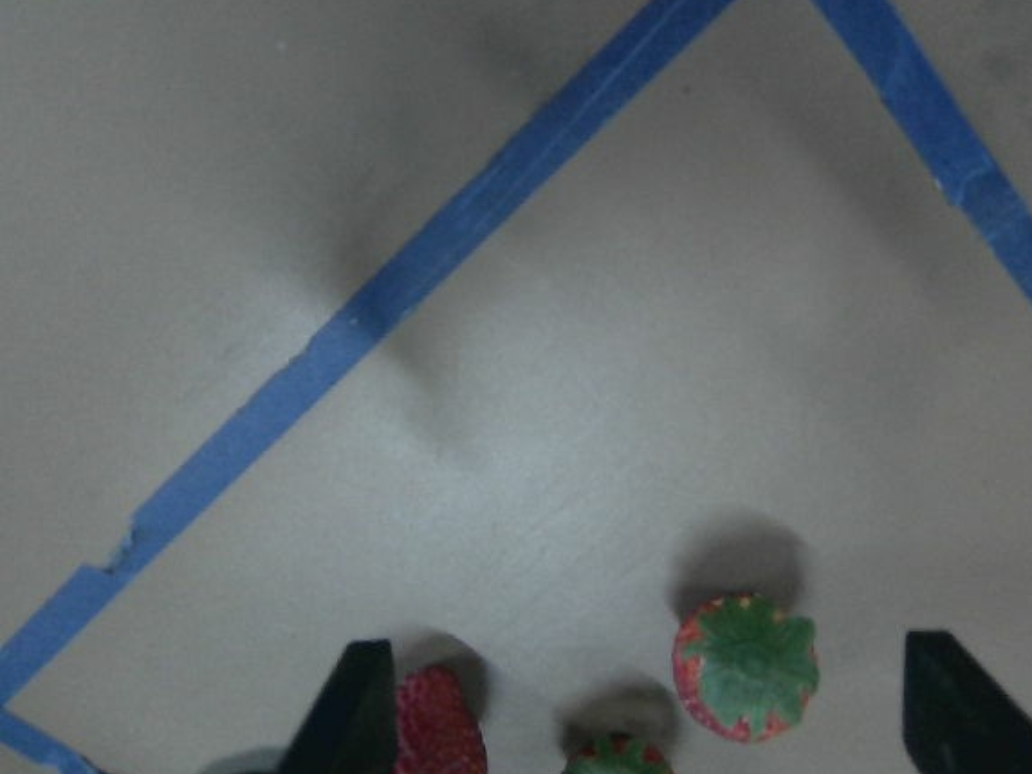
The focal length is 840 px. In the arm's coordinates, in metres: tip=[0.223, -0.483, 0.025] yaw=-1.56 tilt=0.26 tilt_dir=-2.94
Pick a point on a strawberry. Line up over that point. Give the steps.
Strawberry: at (744, 664)
Where the gripper would land: (628, 561)
Offset right in the picture ≈ 0.021 m
Offset up in the picture ≈ -0.009 m
Picture right, in the arm's axes = (cos(yaw), sin(yaw)) = (cos(-1.56), sin(-1.56)) = (0.011, -1.000)
Picture up, in the arm's axes = (-sin(yaw), cos(yaw)) = (1.000, 0.011)
Move = offset right × picture right + offset up × picture up = 0.021 × (0.011, -1.000) + (-0.009) × (1.000, 0.011) = (-0.009, -0.021) m
Target = tip + move = (0.223, -0.483) + (-0.009, -0.021) = (0.214, -0.504) m
Length of the move = √((-0.009)² + (-0.021)²) = 0.023 m
Lined up already (within 0.02 m)? 0.023 ≥ 0.02, so no
